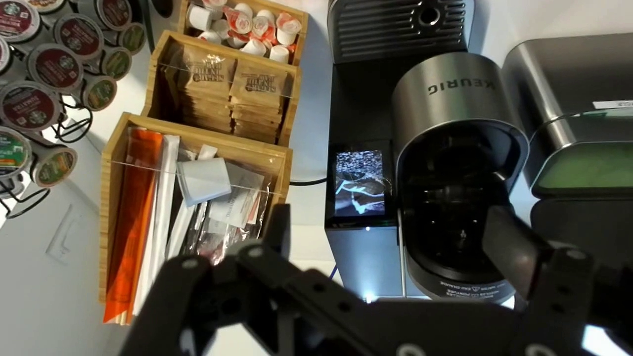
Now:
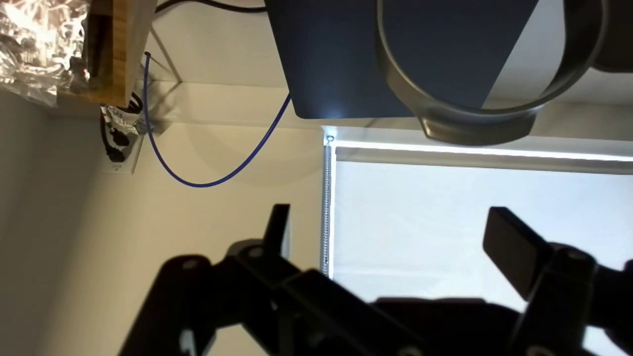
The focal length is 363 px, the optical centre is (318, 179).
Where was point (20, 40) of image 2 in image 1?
hidden
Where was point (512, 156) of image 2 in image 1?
hidden
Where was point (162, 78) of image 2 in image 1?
hidden
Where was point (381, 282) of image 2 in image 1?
out of view
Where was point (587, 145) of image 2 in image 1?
hidden
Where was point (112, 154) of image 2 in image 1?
hidden
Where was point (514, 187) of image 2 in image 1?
hidden
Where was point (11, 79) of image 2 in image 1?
hidden
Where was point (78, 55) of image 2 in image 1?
hidden
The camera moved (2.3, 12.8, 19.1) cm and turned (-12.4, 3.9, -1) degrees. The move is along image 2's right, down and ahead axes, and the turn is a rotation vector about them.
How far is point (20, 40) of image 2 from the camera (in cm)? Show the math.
Same point in image 1: hidden, so can't triangulate
Estimated depth ≈ 21.8 cm
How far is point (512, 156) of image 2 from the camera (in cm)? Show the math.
Same point in image 1: hidden, so can't triangulate
Estimated depth ≈ 92.9 cm
